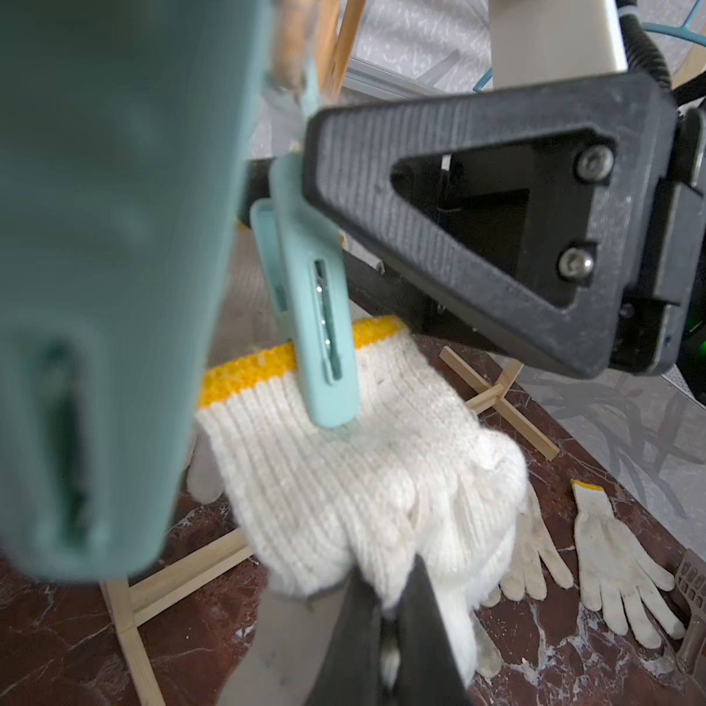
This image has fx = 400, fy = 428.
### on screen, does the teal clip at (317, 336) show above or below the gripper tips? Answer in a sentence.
The teal clip at (317, 336) appears above the gripper tips in the image.

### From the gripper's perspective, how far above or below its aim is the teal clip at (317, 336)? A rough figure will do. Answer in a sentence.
Shift 5 cm up to line up.

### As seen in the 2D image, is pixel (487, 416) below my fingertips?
No.

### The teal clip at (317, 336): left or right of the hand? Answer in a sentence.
I'd say left.

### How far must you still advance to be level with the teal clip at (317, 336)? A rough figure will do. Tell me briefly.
Approximately 2 cm.

